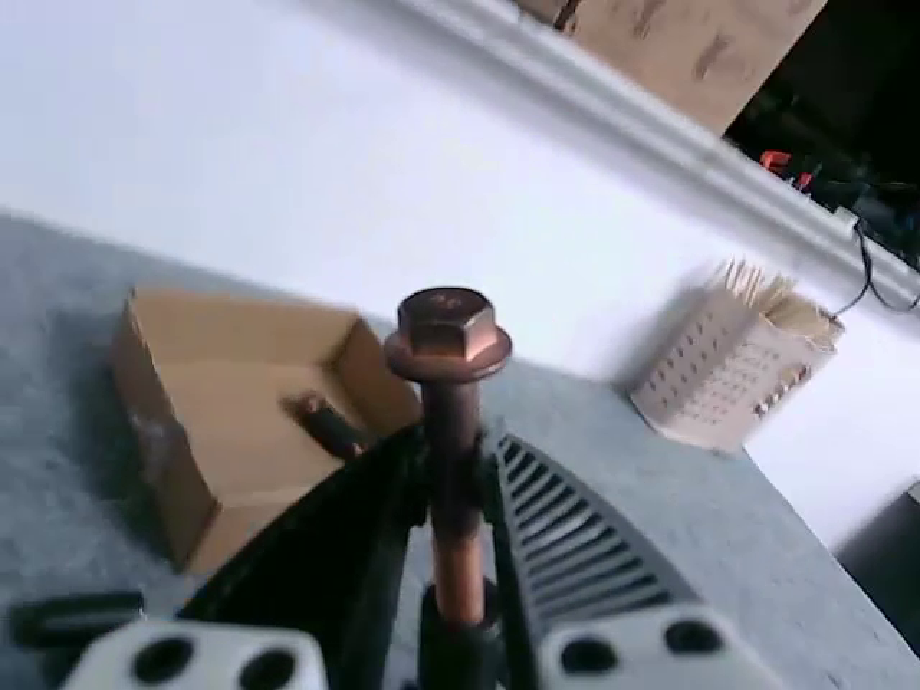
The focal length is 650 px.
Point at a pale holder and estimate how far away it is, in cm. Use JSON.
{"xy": [725, 360], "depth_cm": 65.2}
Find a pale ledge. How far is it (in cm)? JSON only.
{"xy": [618, 108], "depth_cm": 49.4}
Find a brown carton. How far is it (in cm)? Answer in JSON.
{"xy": [676, 36], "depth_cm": 46.7}
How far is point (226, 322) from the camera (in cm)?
39.9
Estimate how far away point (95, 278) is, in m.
0.411
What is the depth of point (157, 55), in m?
0.395
